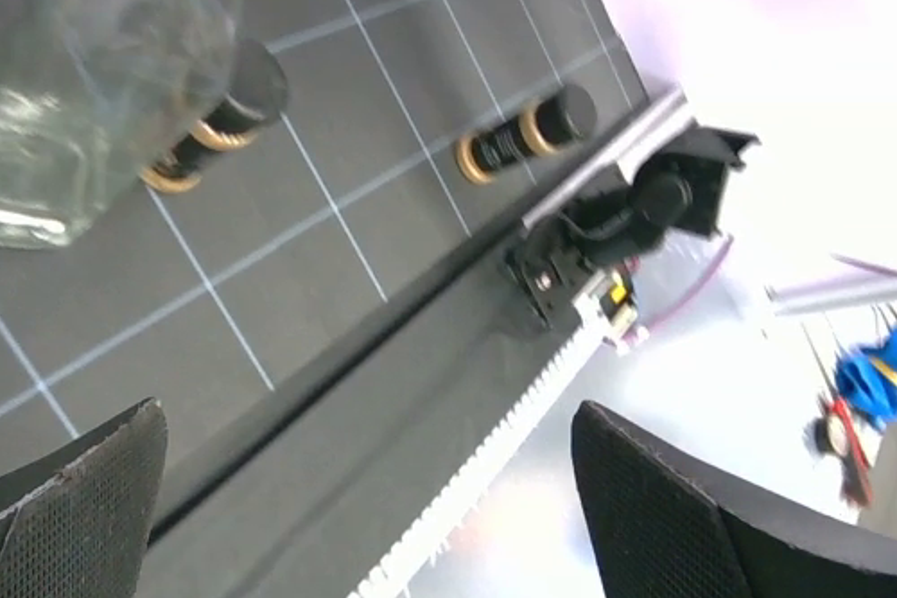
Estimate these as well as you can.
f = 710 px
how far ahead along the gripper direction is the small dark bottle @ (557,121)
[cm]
32.3cm from the fingertips.
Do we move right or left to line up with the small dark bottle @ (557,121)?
Right, I think.
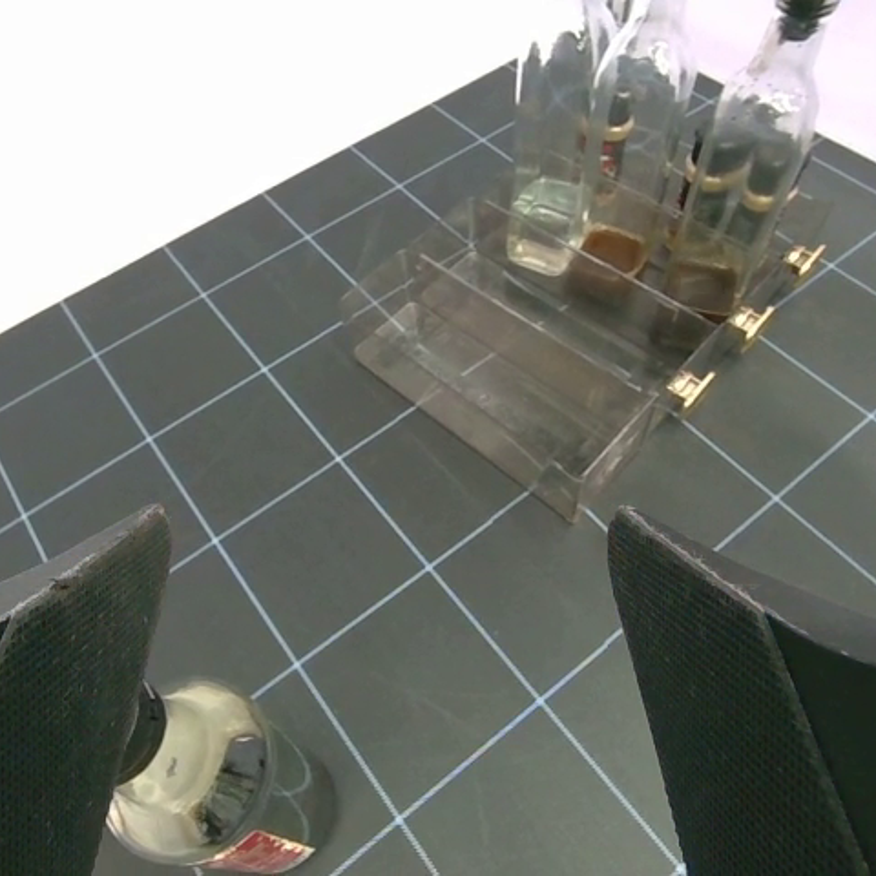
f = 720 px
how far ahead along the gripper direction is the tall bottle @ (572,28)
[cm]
40.0cm from the fingertips.
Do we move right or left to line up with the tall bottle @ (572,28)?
Right, I think.
